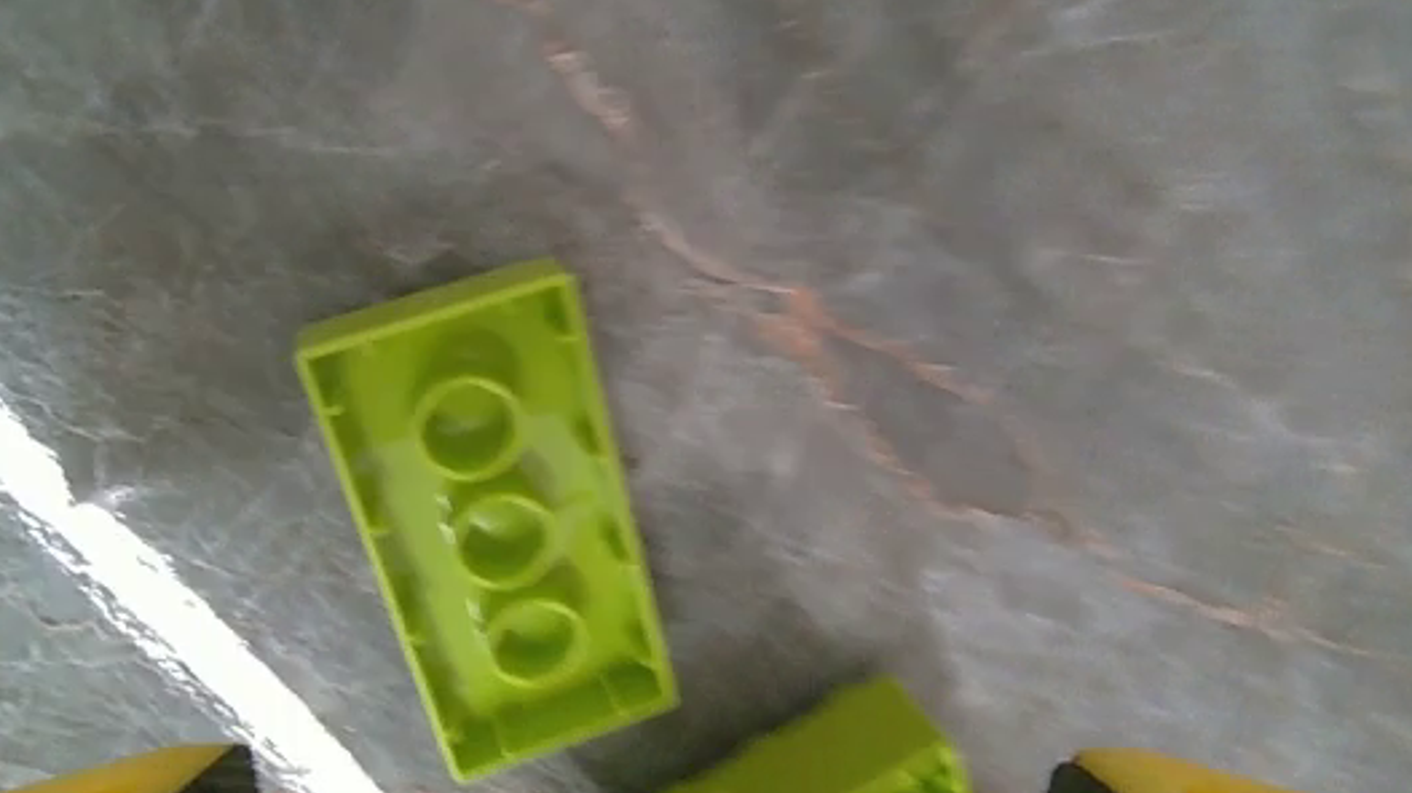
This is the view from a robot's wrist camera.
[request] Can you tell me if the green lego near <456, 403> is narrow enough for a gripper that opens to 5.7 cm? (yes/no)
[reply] Yes.
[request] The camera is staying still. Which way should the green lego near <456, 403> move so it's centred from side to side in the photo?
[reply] right
